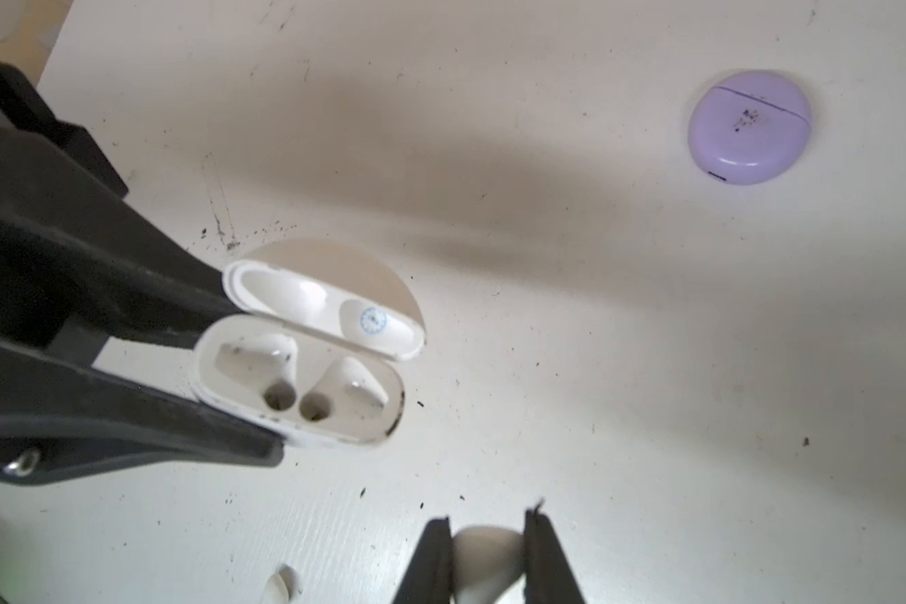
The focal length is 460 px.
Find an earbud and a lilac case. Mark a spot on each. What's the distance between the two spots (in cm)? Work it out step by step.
Earbud: pixel (485, 547), depth ~ 8.8 cm
Lilac case: pixel (750, 125), depth ~ 20.3 cm
Offset in the image plane ~ 16.1 cm
Depth offset = 20.3 - 8.8 = 11.5 cm
Total distance = sqrt(offset in the image plane**2 + depth offset**2) = sqrt(16.1**2 + 11.5**2) = 19.8 cm
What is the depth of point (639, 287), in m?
0.224
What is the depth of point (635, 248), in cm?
22.9
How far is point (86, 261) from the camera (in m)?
0.106
